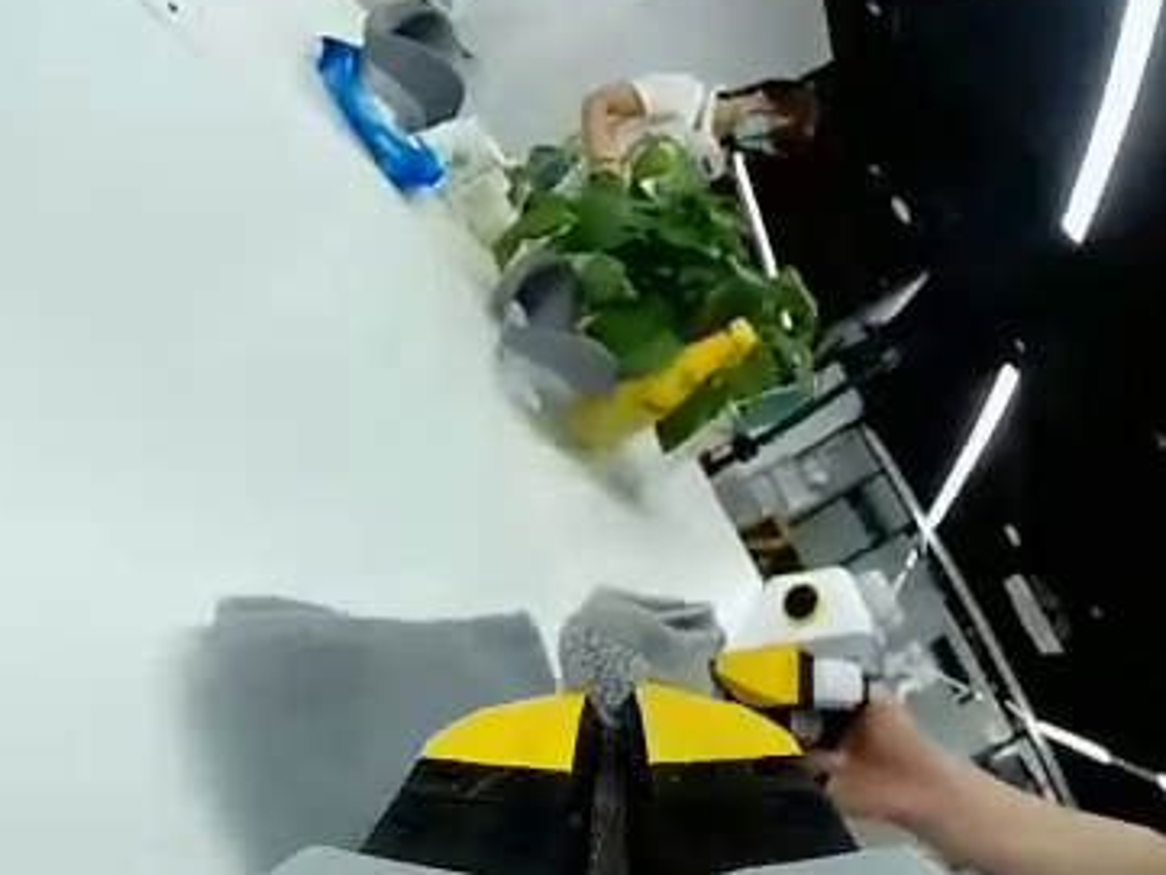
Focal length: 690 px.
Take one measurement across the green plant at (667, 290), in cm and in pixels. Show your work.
True size ≈ 36.9 cm
Endpoints: (542, 150), (760, 393)
Apparent size = √((760 − 542)² + (393 − 150)²) = 326 px
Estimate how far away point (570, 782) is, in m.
0.08
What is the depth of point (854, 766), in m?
0.33
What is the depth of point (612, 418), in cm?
67.3
